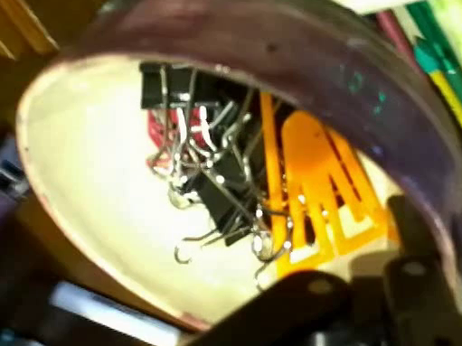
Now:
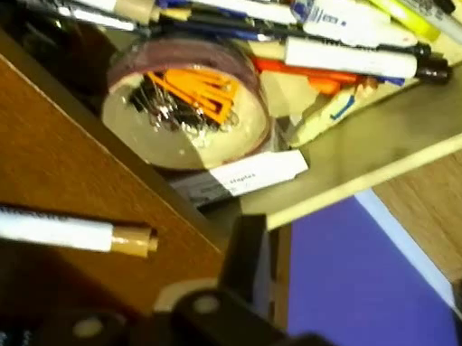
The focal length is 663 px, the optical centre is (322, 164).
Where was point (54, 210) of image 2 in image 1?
[137, 307]
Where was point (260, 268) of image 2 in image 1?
on the gripper
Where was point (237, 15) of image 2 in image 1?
hidden
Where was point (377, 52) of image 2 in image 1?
hidden
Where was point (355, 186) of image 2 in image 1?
hidden
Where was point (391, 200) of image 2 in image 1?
hidden
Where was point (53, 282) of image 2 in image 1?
[114, 345]
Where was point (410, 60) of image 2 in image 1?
out of view
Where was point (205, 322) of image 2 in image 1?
on the gripper
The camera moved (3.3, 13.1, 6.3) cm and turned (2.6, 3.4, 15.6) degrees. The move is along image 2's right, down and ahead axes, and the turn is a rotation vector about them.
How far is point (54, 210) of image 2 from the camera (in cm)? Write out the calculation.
Match in image 1: (137, 307)
Lens distortion: small
With the camera's turn undone = (137, 307) rotated by (-2.6, -3.4, -15.6) degrees = (143, 393)
Parallax in y = 393 - 210 = 183 px
Pixels from centre = 393 - 164 = 229 px
Depth = (focal length * move down - pixels from centre * move ahead) / parallax = (663 * 13.1 - 229 * 6.3) / 183 = (8685.3 - 1442.7) / 183 = 7242.6 / 183 = 39.6 cm
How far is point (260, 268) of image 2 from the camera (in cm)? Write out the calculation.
Match in image 1: it moves with the camera, so can't triangulate
Depth ~ 13.8 cm
